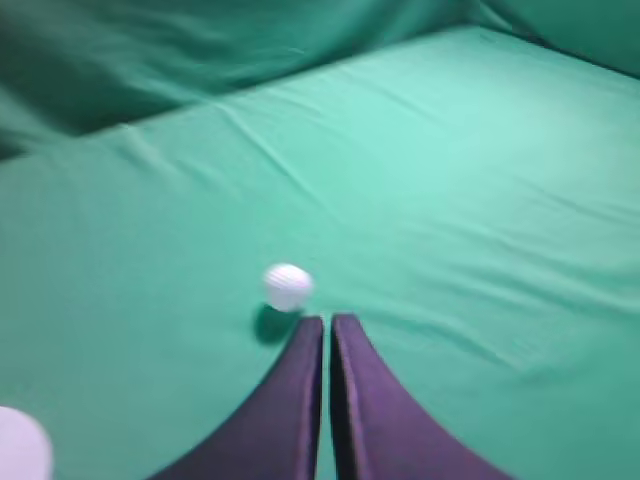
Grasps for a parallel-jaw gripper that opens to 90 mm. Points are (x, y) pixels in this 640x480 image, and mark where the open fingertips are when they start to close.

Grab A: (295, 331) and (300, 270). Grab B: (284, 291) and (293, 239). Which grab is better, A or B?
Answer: A

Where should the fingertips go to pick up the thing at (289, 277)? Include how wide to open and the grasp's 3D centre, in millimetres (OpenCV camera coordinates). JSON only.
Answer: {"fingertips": [[252, 285], [334, 301]], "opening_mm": 75, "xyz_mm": [-24, 62, 430]}

